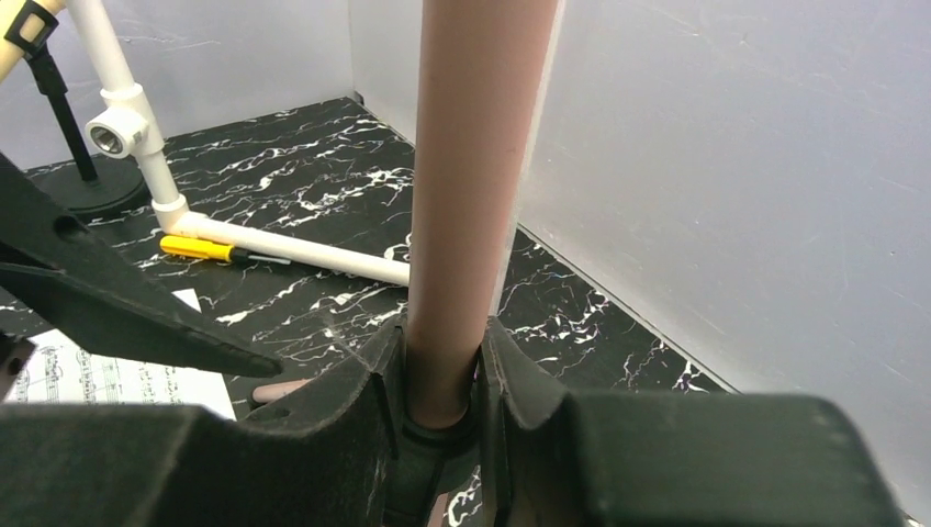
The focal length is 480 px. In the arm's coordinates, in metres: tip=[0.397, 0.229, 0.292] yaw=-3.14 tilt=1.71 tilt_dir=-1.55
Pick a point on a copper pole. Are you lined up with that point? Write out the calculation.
Copper pole: at (486, 35)
Going straight down, the gripper lands: below the picture
Error right in the picture ≈ 0.000 m
Error up in the picture ≈ -0.024 m (measured parallel to the ground, though from here the point appears above the landing spot)
Picture right, in the arm's axes = (cos(yaw), sin(yaw)) = (cos(-3.14), sin(-3.14)) = (-1.000, -0.002)
Picture up, in the arm's axes = (-sin(yaw), cos(yaw)) = (0.002, -1.000)
Move = error right · picture right + error up · picture up = 0.000 · (-1.000, -0.002) + (-0.024) · (0.002, -1.000) = (0.000, 0.024) m
New position = tip + move = (0.397, 0.229) + (0.000, 0.024) = (0.397, 0.253) m
Length of the move = √(0.000² + 0.024²) = 0.024 m
Lined up (within 0.02 m)? 0.024 ≥ 0.02, so no
